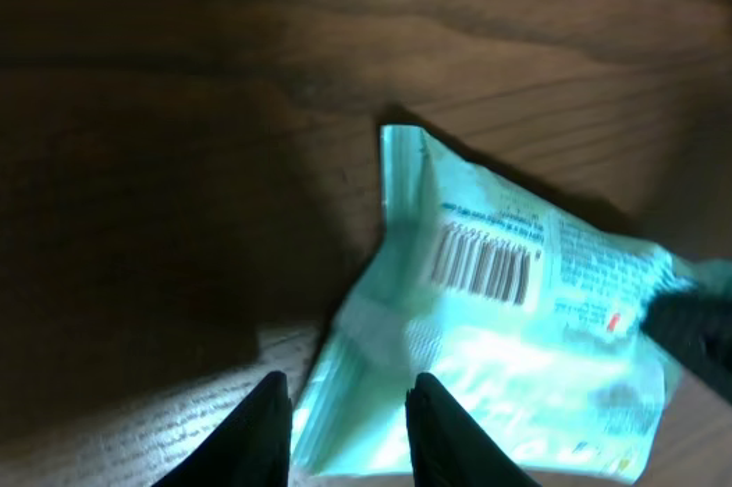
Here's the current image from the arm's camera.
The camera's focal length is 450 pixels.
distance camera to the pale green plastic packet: 114 mm
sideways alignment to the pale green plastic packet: 40 mm right
